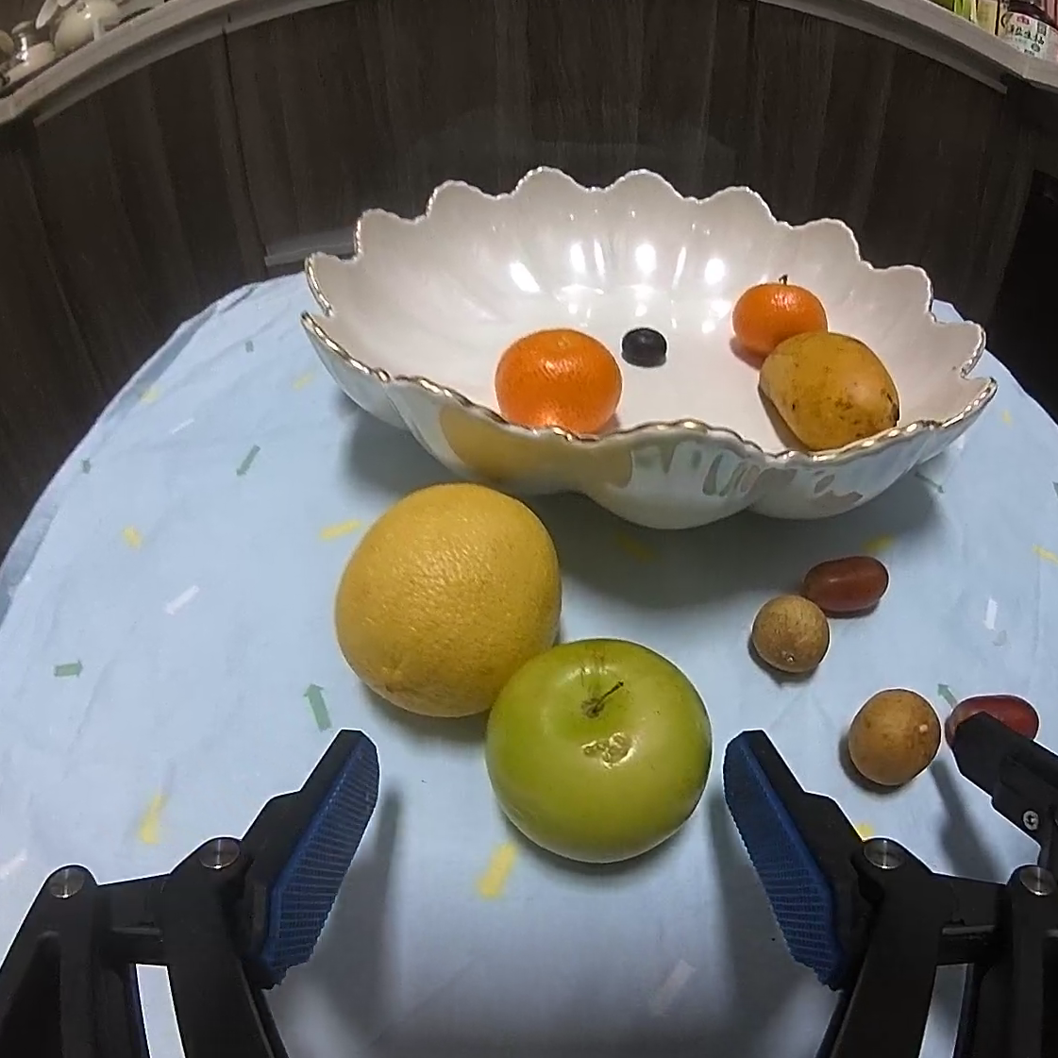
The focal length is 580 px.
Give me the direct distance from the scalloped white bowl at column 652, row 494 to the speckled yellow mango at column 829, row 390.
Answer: The distance from the scalloped white bowl to the speckled yellow mango is 10.3 cm.
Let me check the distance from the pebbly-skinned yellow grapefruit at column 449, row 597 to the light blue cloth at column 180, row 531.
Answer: Measured point to point, the pebbly-skinned yellow grapefruit and the light blue cloth are 14.0 cm apart.
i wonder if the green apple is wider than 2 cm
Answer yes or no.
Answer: Yes
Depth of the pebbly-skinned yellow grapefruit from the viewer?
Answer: The distance between the lens and the pebbly-skinned yellow grapefruit is 11.9 cm.
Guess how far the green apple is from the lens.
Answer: From the viewpoint of this photo, the green apple is 10.4 cm away.
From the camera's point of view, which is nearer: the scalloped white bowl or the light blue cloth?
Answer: For the scalloped white bowl versus the light blue cloth, closer to the camera is the scalloped white bowl.
